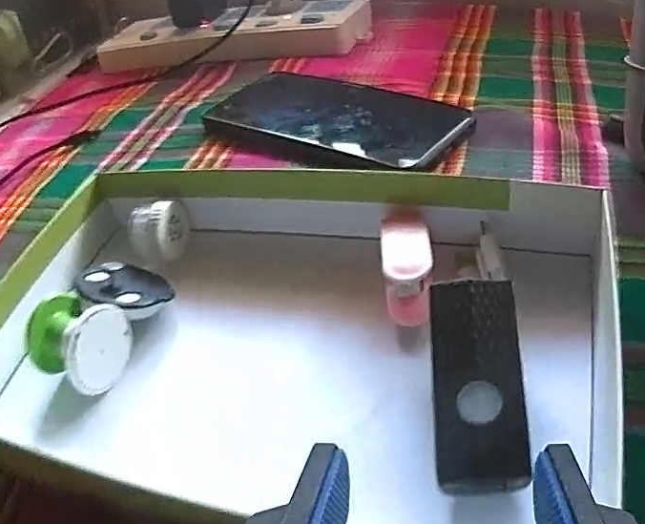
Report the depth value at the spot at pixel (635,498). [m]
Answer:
That's 0.150m.
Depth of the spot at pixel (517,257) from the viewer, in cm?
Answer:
Looks like 23.4cm.
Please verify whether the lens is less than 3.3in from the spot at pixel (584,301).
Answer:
no
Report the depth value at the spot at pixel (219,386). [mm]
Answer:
The spot at pixel (219,386) sits about 214mm away.
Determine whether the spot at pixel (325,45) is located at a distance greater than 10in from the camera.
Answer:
yes
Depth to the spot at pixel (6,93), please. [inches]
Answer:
Depth: 22.3in.
